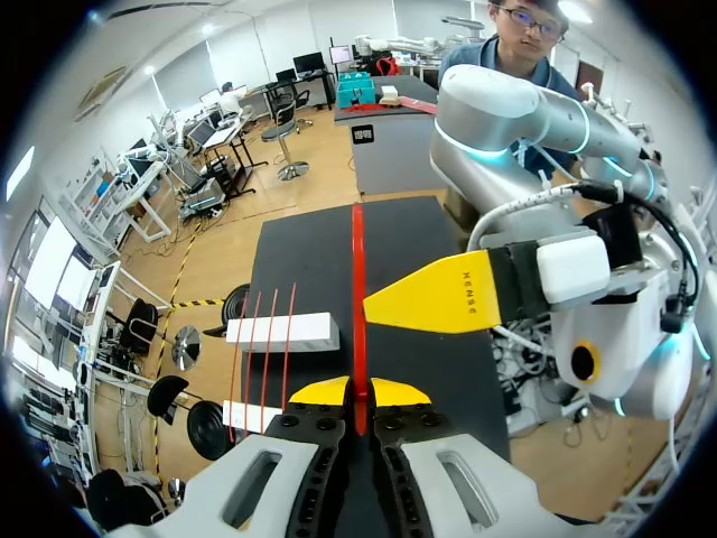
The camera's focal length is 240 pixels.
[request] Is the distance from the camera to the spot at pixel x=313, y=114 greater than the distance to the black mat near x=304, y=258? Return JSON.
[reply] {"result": true}
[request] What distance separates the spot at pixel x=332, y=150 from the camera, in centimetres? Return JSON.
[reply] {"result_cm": 259.8}
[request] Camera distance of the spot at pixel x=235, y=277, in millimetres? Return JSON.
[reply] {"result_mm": 1752}
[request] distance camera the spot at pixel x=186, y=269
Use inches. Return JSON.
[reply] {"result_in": 74.1}
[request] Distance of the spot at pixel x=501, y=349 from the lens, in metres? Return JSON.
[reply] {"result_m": 1.114}
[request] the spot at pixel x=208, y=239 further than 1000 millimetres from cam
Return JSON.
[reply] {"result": true}
